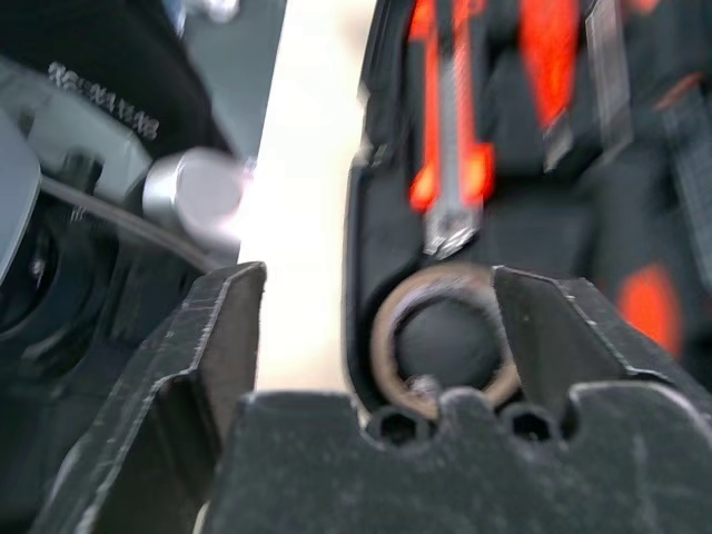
Input: In this picture, how far from the camera is the tape roll at <384, 335>?
Output: 15.0 cm
Input: Distance of the tape roll at <384, 335> relative to the point at <597, 152>?
Output: 10.4 cm
Input: Depth-wise, how much farther is the point at <597, 152> than the point at <310, 482>?
Output: 11.7 cm
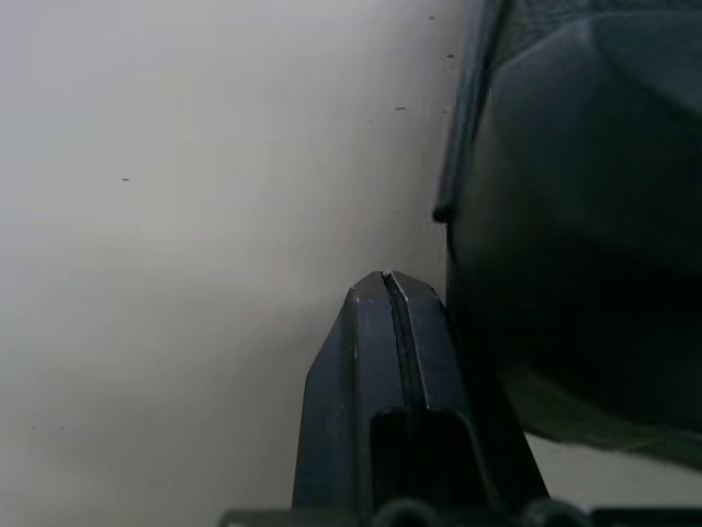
Input: In this picture, how far from the camera is the point at <313, 395>?
Output: 6.4 cm
Input: Distance of the point at <415, 317> relative to the point at <313, 395>?
Output: 2.0 cm
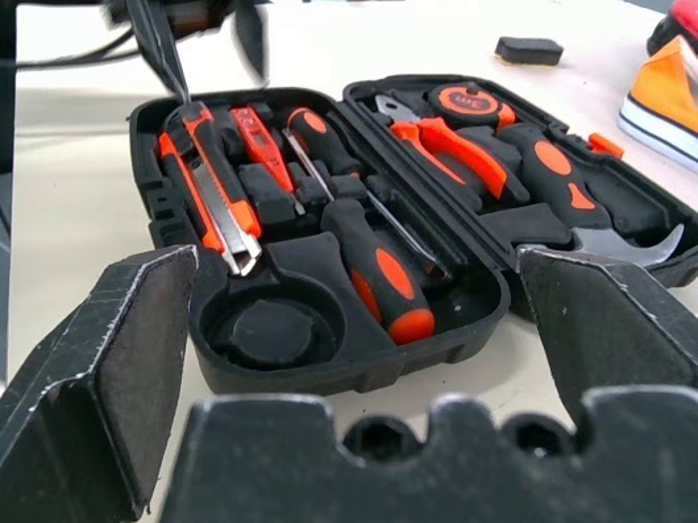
Input: In this picture, how far from the camera is the point at <328, 311>?
Output: 22.8 cm
Input: Distance of the utility knife at <214, 186> relative to the small orange tester screwdriver at <254, 137>?
Output: 6.3 cm
